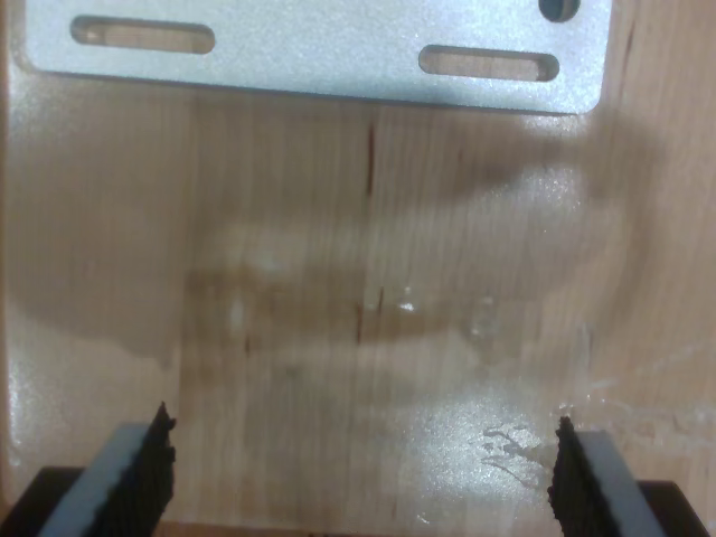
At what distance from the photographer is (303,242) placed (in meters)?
0.166

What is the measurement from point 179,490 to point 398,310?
7.5cm

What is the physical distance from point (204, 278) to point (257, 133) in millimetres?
38

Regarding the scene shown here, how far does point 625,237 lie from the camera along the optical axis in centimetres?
17.0

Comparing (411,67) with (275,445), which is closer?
(411,67)

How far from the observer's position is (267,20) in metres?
0.150

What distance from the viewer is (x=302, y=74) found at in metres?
0.154

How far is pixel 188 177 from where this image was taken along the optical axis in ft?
0.530

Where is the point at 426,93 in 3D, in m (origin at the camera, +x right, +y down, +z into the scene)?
(0.014, -0.040, 0.156)

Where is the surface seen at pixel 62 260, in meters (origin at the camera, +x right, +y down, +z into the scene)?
(-0.073, -0.002, 0.165)

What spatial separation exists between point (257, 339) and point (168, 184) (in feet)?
0.143

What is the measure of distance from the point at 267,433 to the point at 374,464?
1.15 inches

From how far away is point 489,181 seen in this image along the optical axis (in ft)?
0.541

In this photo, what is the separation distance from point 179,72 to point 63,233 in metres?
0.048

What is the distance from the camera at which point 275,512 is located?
7.18 inches

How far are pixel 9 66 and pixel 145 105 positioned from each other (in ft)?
0.101

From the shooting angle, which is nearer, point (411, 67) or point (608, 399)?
point (411, 67)

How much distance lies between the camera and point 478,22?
0.500 feet

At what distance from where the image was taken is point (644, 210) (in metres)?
0.168

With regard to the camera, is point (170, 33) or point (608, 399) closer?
point (170, 33)

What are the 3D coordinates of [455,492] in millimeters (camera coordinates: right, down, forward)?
(24, 61, 183)
